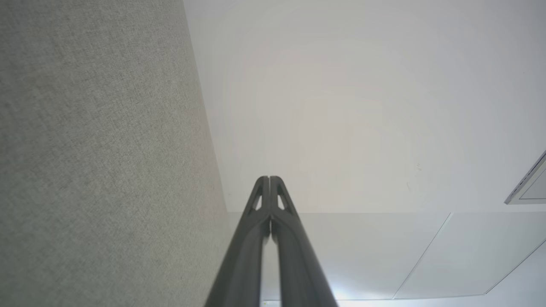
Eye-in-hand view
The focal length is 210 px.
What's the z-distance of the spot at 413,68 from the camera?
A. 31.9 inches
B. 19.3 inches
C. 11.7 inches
B. 19.3 inches
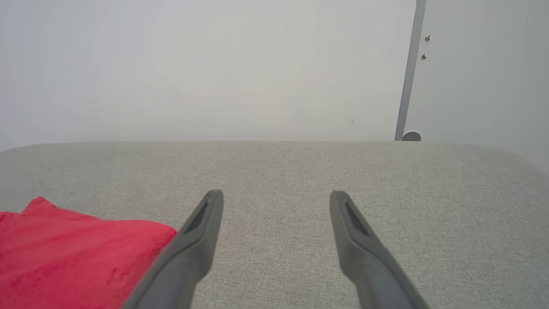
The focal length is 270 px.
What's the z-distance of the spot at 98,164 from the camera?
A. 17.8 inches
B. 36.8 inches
A. 17.8 inches
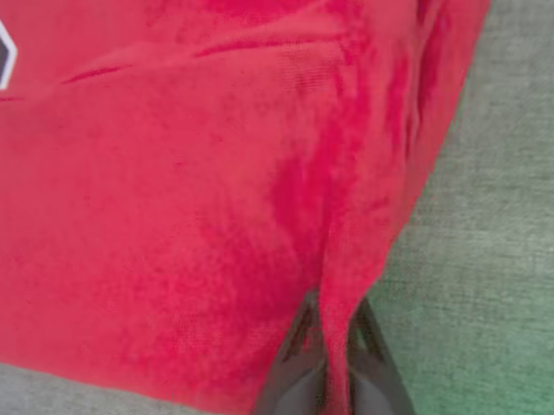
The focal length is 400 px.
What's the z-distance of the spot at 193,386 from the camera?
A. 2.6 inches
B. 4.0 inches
B. 4.0 inches
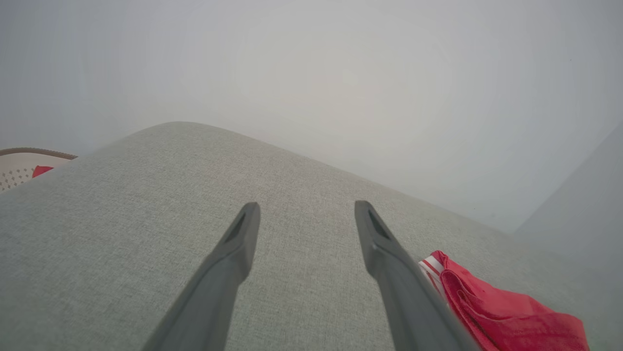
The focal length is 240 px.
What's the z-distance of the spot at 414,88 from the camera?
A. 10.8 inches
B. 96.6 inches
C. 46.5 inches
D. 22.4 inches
D. 22.4 inches
